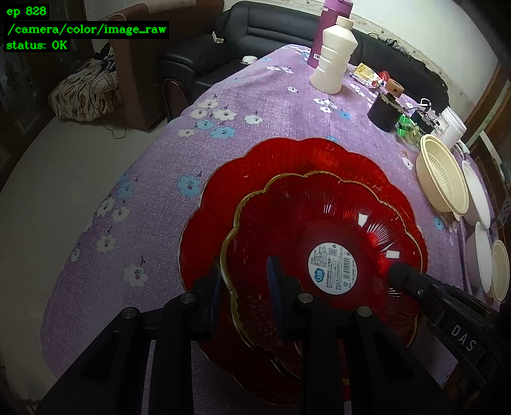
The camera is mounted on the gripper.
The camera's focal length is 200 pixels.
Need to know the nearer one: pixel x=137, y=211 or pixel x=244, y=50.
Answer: pixel x=137, y=211
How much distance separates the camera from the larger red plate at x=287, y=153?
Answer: around 14.8 cm
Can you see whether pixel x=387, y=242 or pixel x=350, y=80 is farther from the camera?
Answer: pixel x=350, y=80
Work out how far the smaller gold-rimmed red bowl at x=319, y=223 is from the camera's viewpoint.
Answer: around 15.2 cm
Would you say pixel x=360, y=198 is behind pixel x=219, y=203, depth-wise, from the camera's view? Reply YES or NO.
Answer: YES
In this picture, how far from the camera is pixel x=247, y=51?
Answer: around 102.2 cm
